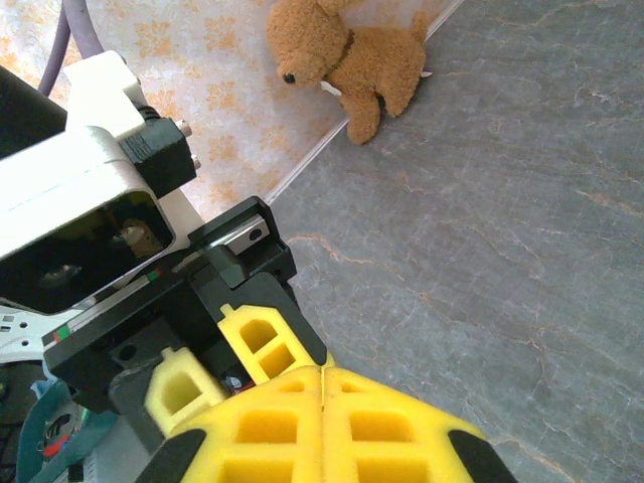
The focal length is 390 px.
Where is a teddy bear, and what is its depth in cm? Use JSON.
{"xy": [363, 64], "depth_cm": 55.3}
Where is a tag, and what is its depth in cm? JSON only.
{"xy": [325, 85], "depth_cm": 57.3}
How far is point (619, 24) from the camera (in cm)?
45.6
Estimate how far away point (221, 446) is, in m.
0.061
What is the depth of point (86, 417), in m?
0.690
